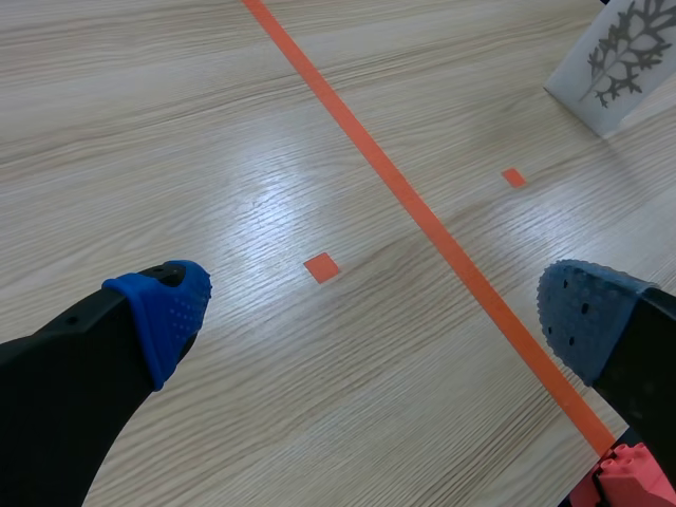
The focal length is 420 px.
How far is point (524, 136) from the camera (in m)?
0.415
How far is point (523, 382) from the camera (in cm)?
28.9
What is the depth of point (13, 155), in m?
0.294
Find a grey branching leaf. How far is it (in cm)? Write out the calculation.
Location: (616, 60)
Opposite edges: (604, 38), (650, 68)
Size in the image = √((650 − 604)² + (68 − 38)²) = 55 px
True size ≈ 5.1 cm
Distance = focal length × true size / size in the image = 420 × 5.1 / 55 = 38.9 cm
